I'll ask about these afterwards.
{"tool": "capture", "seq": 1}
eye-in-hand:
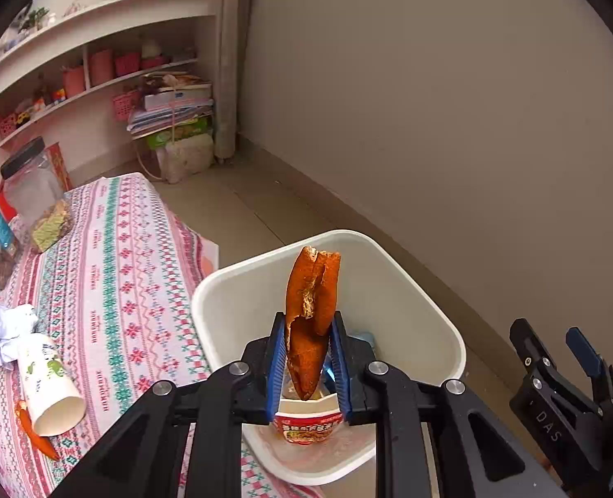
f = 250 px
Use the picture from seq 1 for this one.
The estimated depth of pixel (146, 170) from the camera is 864 mm.
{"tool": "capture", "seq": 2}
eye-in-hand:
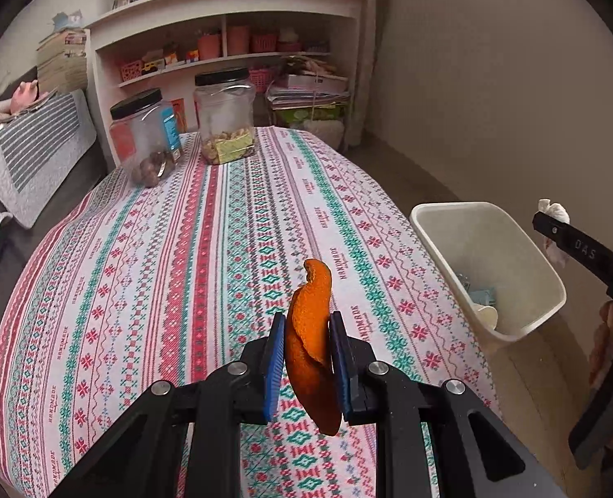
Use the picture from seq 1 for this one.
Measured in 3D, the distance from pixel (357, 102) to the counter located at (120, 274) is 556 mm.
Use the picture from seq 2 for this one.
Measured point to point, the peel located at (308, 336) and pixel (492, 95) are 758 mm apart.
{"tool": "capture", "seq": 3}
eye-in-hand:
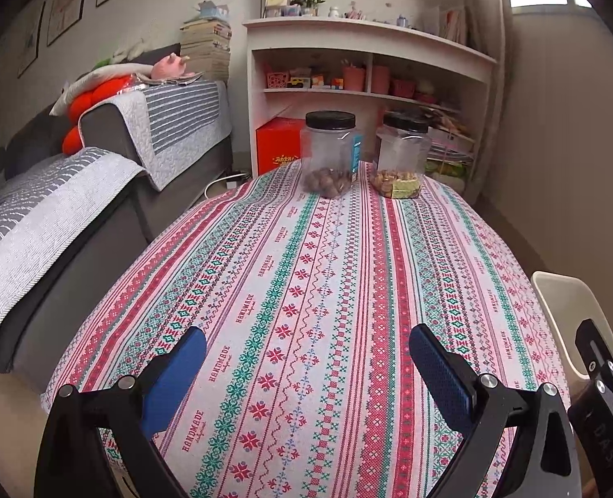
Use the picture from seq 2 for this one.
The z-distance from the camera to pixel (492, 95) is 446 mm.
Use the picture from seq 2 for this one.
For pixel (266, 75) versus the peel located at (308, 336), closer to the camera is the peel located at (308, 336).
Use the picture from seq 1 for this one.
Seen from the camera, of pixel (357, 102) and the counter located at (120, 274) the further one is pixel (357, 102).
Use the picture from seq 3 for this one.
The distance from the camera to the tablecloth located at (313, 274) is 309 mm.
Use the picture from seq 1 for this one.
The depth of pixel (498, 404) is 361 mm.
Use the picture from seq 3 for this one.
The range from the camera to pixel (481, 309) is 255 mm.
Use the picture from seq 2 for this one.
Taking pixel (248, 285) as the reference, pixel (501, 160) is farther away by 271 mm.
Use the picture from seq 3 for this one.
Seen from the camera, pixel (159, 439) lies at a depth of 138 mm.
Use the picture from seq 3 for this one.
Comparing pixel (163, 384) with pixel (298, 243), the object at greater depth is pixel (298, 243).
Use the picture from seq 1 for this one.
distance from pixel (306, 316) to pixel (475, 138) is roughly 432 mm
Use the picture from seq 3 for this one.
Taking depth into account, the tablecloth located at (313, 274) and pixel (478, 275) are 238 mm apart.
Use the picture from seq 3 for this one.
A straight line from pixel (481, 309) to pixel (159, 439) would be 372 mm long.
